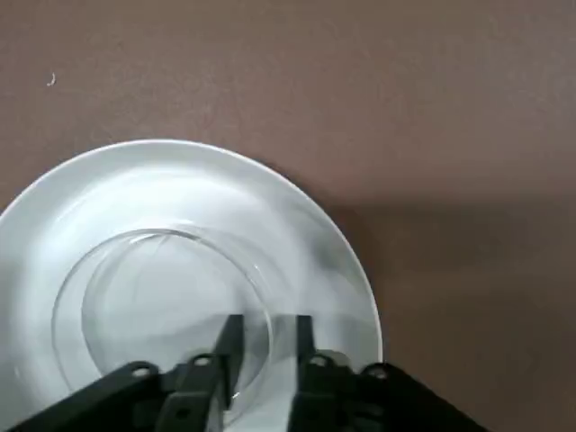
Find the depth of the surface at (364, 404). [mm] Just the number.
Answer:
98
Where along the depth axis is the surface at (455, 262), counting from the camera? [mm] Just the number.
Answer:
159
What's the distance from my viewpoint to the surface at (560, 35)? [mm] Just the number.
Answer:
146
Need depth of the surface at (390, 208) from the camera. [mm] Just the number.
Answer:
157
